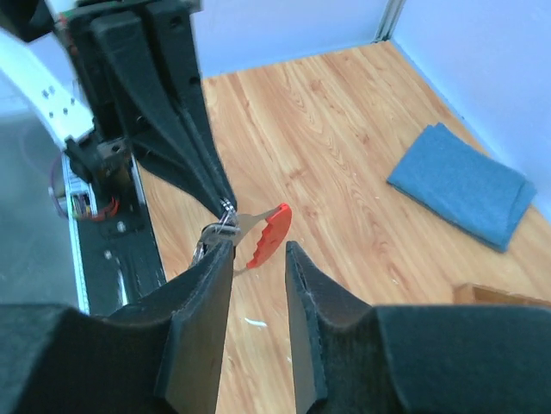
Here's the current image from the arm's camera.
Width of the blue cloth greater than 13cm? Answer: Yep.
